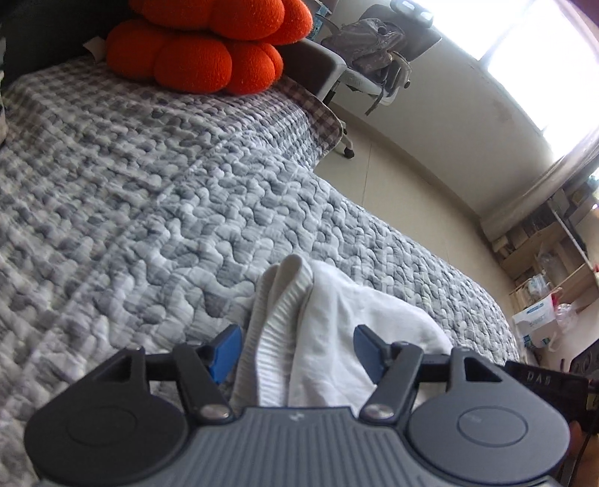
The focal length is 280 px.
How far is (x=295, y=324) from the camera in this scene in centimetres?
17.0

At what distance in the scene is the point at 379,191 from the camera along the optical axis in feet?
4.652

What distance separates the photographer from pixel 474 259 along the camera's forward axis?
1.633m

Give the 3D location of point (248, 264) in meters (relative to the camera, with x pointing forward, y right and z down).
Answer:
(0.208, -0.036, 0.001)

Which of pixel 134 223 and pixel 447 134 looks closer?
pixel 134 223

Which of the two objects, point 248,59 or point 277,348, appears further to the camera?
point 248,59

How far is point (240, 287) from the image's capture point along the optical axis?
193 millimetres

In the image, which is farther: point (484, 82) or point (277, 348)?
point (484, 82)

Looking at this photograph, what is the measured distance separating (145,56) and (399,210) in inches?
53.95

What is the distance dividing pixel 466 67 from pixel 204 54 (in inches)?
80.42

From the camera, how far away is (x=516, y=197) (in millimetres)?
1736

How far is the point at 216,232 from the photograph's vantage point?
213 millimetres

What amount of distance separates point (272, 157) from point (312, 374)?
255 millimetres

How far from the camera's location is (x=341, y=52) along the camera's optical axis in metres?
1.092

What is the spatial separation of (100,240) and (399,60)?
1491 millimetres

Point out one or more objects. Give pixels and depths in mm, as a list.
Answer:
- quilted bed (157, 210): 204 mm
- white garment (330, 315): 164 mm

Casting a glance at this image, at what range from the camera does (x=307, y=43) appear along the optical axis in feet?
1.660

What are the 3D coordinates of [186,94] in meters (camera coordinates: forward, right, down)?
(0.357, -0.172, -0.265)
